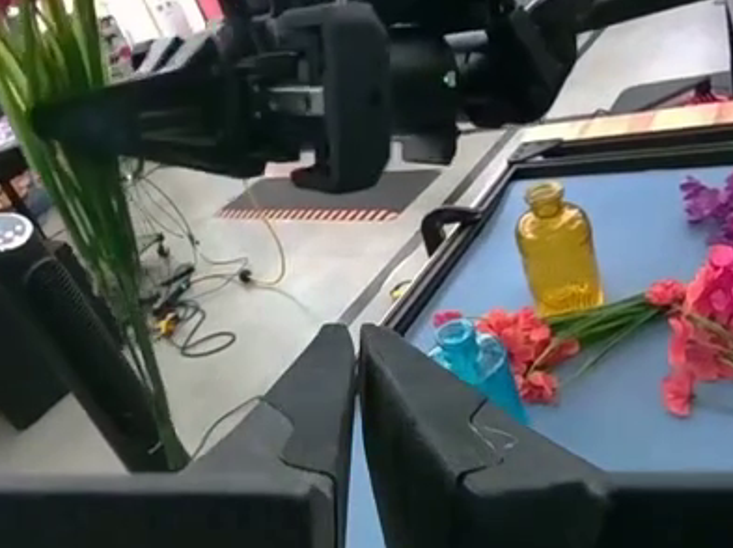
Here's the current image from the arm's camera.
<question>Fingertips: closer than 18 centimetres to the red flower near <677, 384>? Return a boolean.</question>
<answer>False</answer>
